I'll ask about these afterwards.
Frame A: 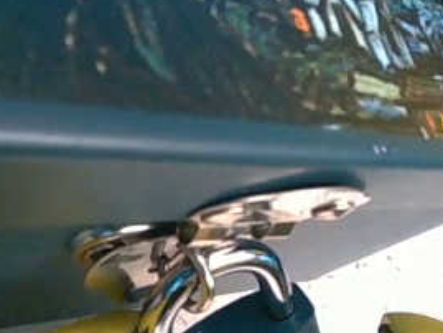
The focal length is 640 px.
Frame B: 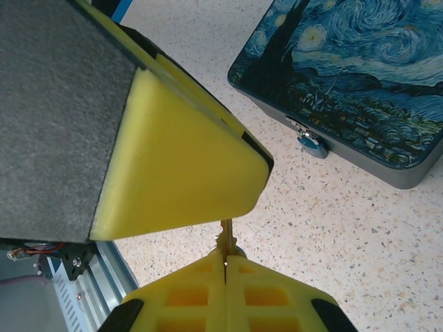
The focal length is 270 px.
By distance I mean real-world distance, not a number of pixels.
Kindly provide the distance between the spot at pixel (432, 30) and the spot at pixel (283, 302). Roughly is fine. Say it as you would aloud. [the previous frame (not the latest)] Four centimetres.
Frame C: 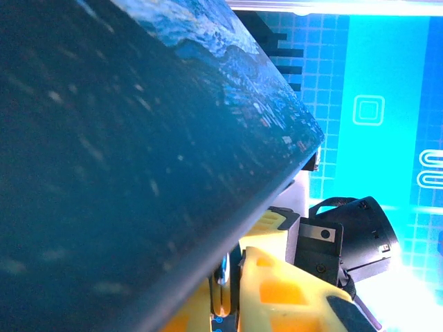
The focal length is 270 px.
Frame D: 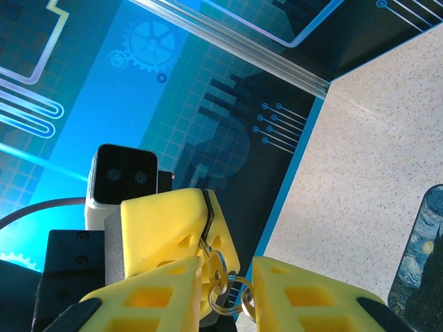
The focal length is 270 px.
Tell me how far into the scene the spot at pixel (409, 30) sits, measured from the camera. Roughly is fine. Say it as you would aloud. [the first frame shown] Eight centimetres.
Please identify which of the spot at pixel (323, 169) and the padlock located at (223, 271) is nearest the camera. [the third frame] The padlock located at (223, 271).
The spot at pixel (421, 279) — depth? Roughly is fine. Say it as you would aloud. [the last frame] Twenty-three centimetres.
